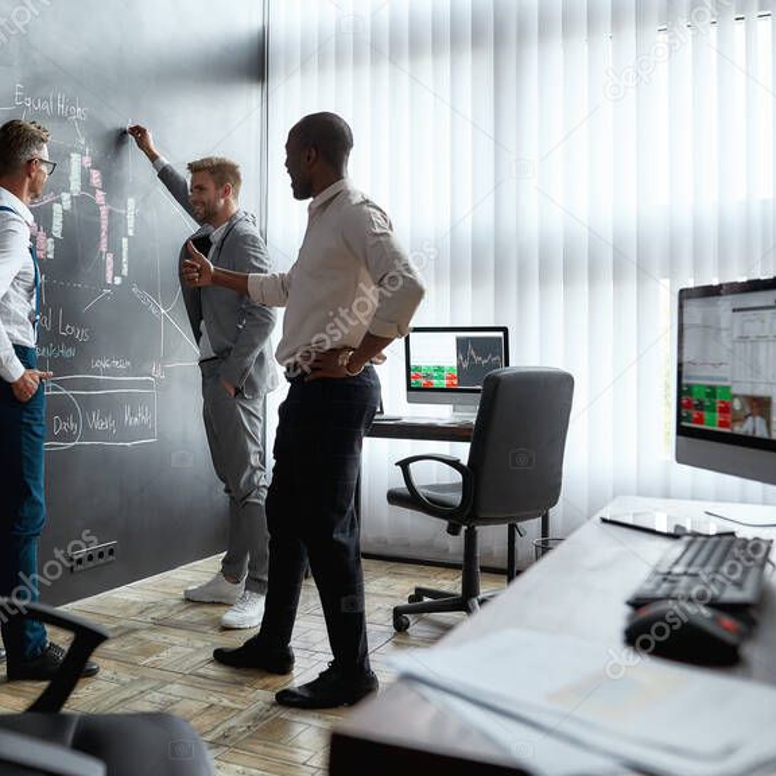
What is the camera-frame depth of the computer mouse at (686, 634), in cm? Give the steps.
Opposite edges: (628, 619), (742, 647)
Actual size across the view ≈ 12.0 cm
Size in the image = √((742 - 628)² + (647 - 619)²) = 117 px
Focal length ≈ 900 px
Depth = focal length · actual size / size in the image = 900 · 12.0 / 117 = 92.3 cm
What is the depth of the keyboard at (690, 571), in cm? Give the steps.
Opposite edges: (633, 592), (762, 594)
Actual size across the view ≈ 16.7 cm
Size in the image = √((762 - 633)² + (594 - 592)²) = 129 px
Depth = focal length · actual size / size in the image = 900 · 16.7 / 129 = 116.5 cm
